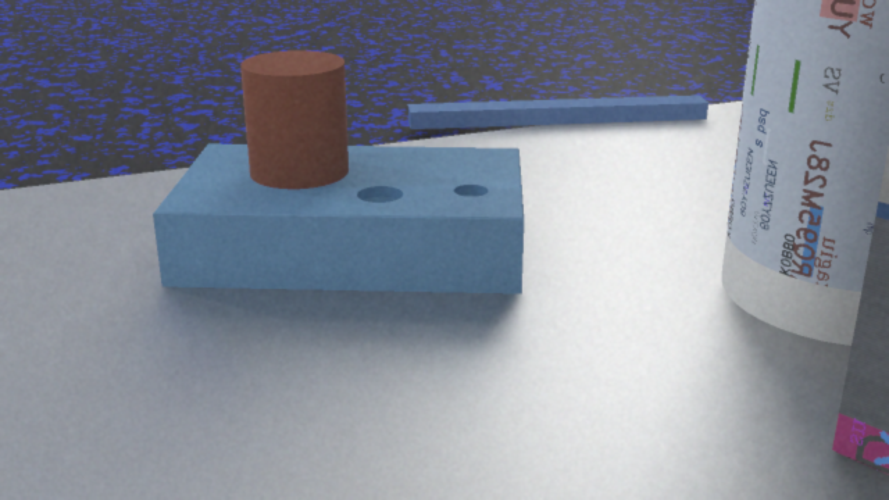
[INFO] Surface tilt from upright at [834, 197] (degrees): 0
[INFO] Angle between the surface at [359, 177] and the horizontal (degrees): 0
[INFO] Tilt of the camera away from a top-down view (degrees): 66
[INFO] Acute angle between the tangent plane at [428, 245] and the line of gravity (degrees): 0
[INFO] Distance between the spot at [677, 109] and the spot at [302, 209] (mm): 206
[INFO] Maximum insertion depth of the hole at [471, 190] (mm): 3
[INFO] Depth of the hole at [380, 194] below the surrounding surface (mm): 3
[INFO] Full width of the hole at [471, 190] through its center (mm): 10
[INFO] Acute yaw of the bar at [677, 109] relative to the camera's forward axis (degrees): 84
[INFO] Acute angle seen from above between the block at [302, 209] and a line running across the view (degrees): 2
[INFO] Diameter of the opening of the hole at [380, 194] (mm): 13
